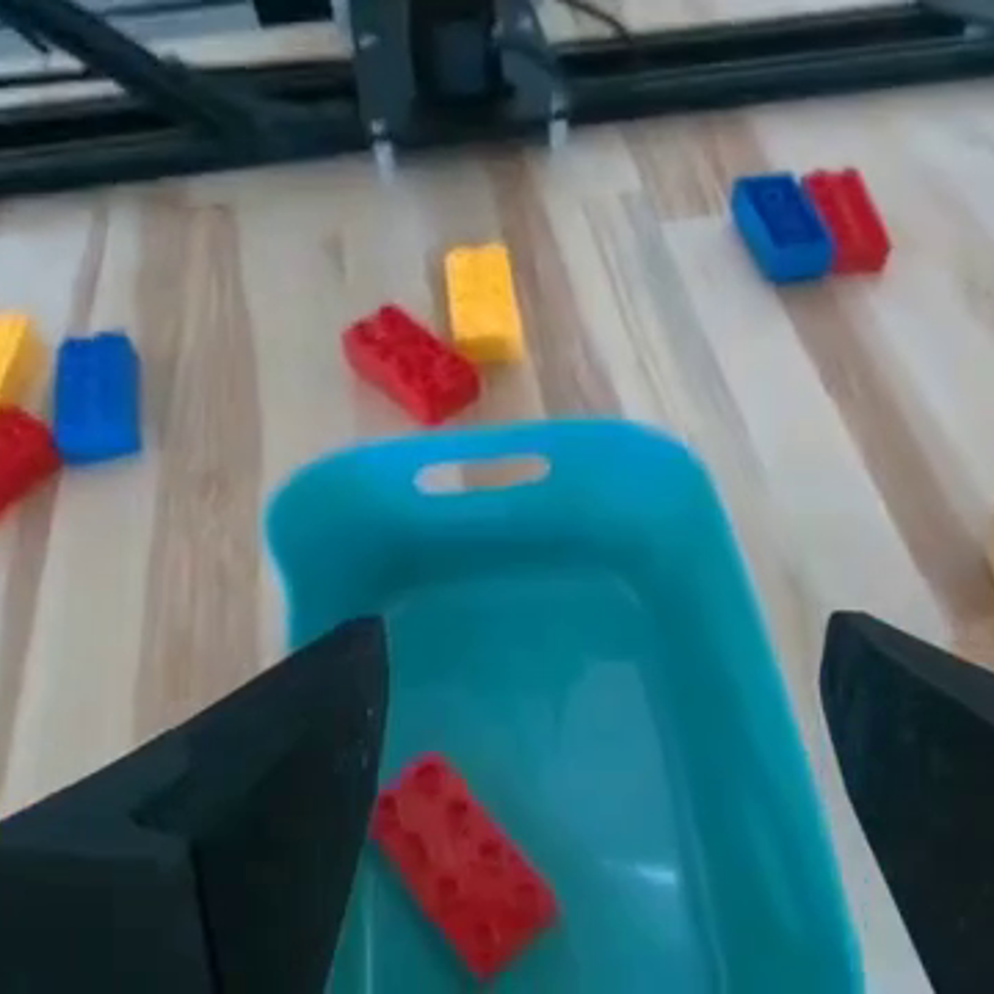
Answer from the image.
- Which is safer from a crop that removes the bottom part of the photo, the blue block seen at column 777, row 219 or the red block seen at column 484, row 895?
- the blue block
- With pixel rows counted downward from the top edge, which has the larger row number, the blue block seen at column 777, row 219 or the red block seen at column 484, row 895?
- the red block
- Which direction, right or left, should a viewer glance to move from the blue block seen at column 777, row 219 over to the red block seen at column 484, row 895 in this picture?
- left
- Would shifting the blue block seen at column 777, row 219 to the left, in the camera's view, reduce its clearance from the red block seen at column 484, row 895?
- yes
